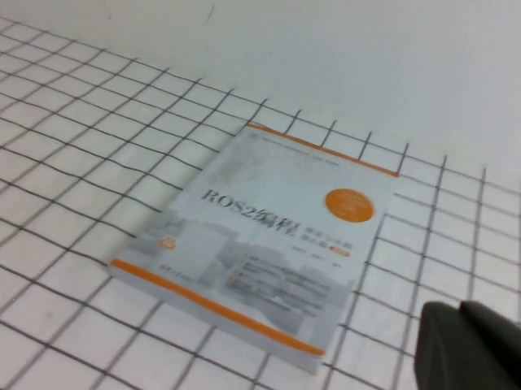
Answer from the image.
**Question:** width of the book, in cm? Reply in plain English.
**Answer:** The book is roughly 18.5 cm across.

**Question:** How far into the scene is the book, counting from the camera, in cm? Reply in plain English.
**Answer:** In this image, the depth of the book is roughly 43.6 cm.

